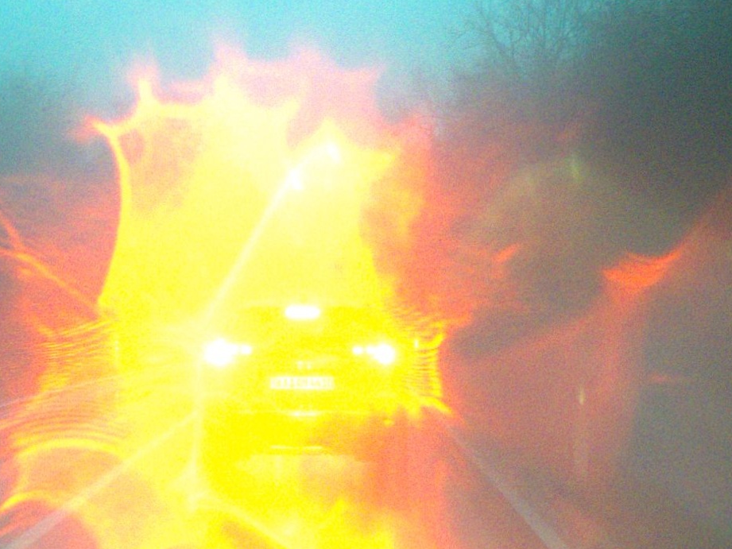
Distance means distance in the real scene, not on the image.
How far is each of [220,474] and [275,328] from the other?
3.99 feet

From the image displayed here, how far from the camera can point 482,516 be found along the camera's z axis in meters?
21.1

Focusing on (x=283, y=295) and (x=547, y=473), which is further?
(x=547, y=473)

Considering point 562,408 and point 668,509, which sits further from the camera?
point 562,408

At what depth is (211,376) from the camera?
21.2m

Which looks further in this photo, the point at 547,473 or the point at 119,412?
the point at 547,473

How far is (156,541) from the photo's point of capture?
2116 centimetres

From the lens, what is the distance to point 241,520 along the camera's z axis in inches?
836

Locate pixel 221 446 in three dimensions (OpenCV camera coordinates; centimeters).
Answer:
(-113, 133, 2122)

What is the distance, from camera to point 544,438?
24.1m

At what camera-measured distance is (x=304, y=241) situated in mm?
21330

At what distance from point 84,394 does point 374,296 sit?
2.39 meters

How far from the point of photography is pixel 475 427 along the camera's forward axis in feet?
69.8

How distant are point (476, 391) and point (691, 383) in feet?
11.4

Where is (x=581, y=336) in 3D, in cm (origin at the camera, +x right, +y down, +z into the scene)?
(192, 55, 2418)

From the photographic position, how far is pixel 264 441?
69.7ft

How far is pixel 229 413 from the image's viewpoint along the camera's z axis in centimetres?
2123

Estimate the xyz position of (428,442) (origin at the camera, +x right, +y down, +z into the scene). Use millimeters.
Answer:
(490, 1309, 21294)

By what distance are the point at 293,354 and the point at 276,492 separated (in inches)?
42.2

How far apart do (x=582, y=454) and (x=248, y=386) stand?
401 cm

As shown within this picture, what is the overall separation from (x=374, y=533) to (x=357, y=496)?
32cm
